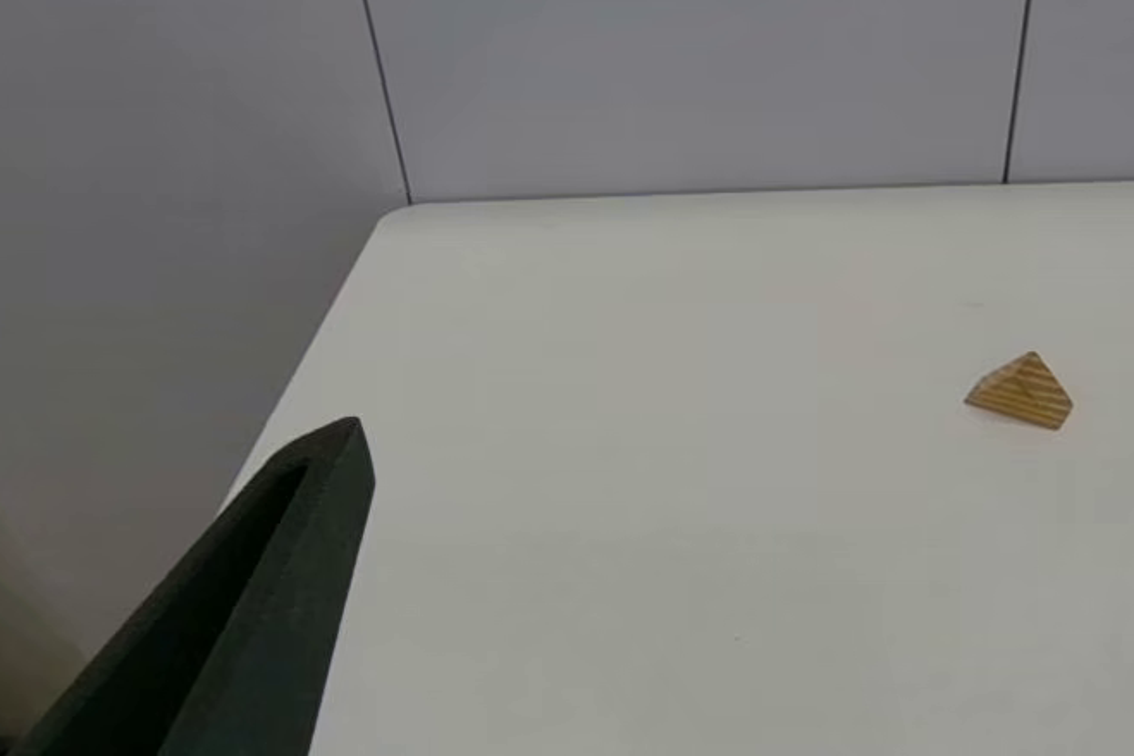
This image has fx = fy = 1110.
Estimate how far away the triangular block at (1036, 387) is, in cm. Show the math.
Actual size ≈ 4.2 cm
Edges: (986, 373), (1070, 398)
Size in pixels = √((1070 - 986)² + (398 - 373)²) = 88 px
Depth = focal length · actual size / size in pixels = 1110 · 4.2 / 88 = 53.0 cm
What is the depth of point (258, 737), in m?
0.09
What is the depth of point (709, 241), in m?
0.68
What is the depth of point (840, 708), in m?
0.41
